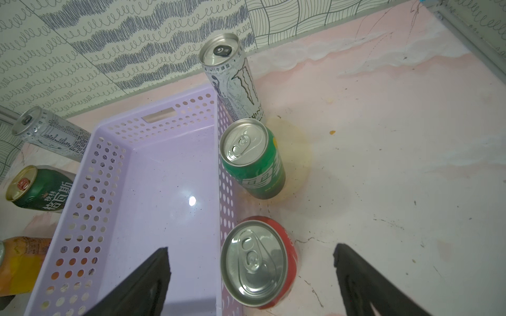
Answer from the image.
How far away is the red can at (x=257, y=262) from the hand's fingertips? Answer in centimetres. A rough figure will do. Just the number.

5

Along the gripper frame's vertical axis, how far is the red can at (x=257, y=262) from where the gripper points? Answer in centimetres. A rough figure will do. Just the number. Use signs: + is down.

4

